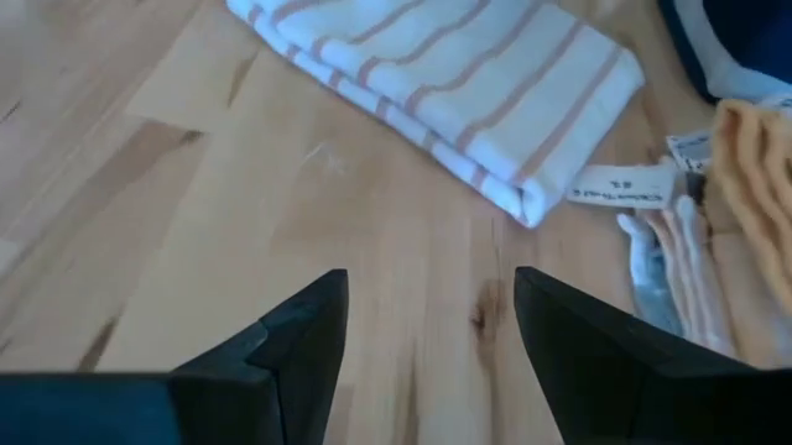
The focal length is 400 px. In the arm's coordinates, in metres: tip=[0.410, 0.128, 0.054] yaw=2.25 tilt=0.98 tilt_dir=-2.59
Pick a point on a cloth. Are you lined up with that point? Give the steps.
Cloth: pixel (727, 78)
Going straight down, the gripper lands at: (391, 354)
Offset right in the picture ≈ 0.251 m
Offset up in the picture ≈ 0.216 m
Picture right, in the arm's axes = (cos(yaw), sin(yaw)) = (cos(2.25), sin(2.25)) = (-0.628, 0.778)
Picture up, in the arm's axes = (-sin(yaw), cos(yaw)) = (-0.778, -0.628)
Move = offset right × picture right + offset up × picture up = 0.251 × (-0.628, 0.778) + 0.216 × (-0.778, -0.628) = (-0.326, 0.060) m
Goal = tip + move = (0.410, 0.128) + (-0.326, 0.060) = (0.084, 0.188) m
Distance to move = √((-0.326)² + 0.060²) = 0.331 m
Lined up (within 0.02 m)? 0.331 ≥ 0.02, so no
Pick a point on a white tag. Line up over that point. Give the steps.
White tag: pixel (611, 186)
Going straight down, the gripper lands at: (391, 354)
Offset right in the picture ≈ 0.119 m
Offset up in the picture ≈ 0.094 m
Picture right, in the arm's axes = (cos(yaw), sin(yaw)) = (cos(2.25), sin(2.25)) = (-0.628, 0.778)
Picture up, in the arm's axes = (-sin(yaw), cos(yaw)) = (-0.778, -0.628)
Move = offset right × picture right + offset up × picture up = 0.119 × (-0.628, 0.778) + 0.094 × (-0.778, -0.628) = (-0.148, 0.034) m
Goal = tip + move = (0.410, 0.128) + (-0.148, 0.034) = (0.262, 0.162) m
Distance to move = √((-0.148)² + 0.034²) = 0.152 m
Lined up before the move (within 0.02 m)? 0.152 ≥ 0.02, so no
